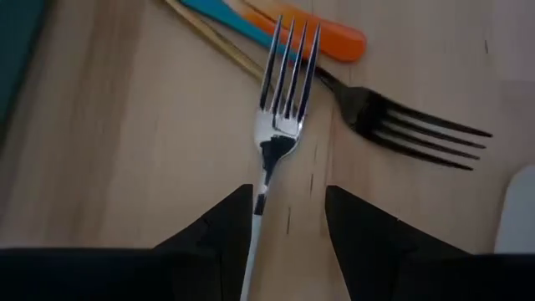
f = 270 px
| gripper line-up move for the silver fork at column 279, row 119 (meters) | left by 0.00, then up by 0.02 |
| the dark fork at column 366, row 108 left or right of hand | right |
| the dark fork at column 366, row 108 vertical displacement from TCP boresight, wrist camera (meters) | up by 0.03 |
